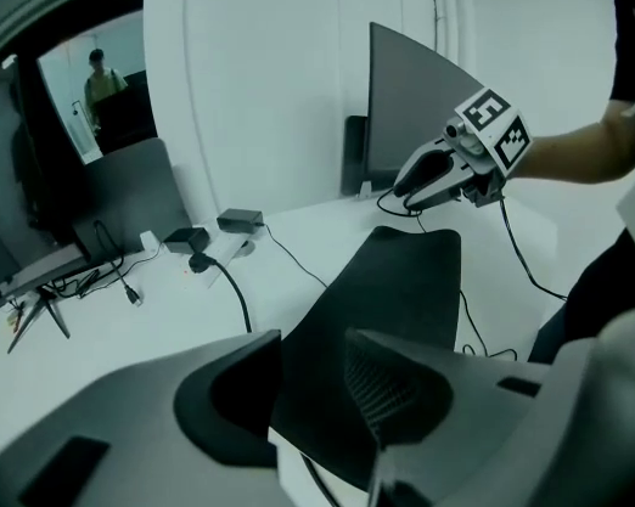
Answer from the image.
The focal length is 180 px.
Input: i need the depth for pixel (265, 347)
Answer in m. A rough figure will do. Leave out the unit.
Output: 0.08
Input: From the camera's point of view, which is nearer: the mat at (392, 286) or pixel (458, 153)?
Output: pixel (458, 153)
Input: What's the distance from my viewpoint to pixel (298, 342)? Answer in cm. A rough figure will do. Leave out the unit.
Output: 23
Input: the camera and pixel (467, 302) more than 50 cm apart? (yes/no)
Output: no
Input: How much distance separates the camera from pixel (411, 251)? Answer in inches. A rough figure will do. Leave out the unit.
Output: 15
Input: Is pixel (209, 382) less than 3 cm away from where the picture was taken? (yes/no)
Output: no
